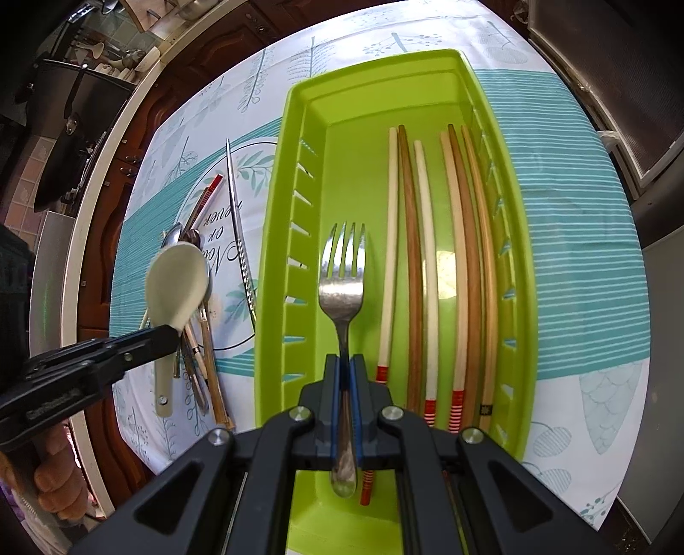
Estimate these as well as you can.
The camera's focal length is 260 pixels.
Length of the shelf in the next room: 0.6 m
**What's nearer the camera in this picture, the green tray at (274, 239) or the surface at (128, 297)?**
the green tray at (274, 239)

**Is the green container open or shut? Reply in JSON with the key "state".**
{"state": "open"}

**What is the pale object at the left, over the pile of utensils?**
It is a pale spoon with a large, rounded bowl.

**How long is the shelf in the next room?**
The shelf in the next room is 0.6 m long.

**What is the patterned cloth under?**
The patterned cloth is under the green basket and the pile of utensils.

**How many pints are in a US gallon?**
There are 8 pints in a US gallon.

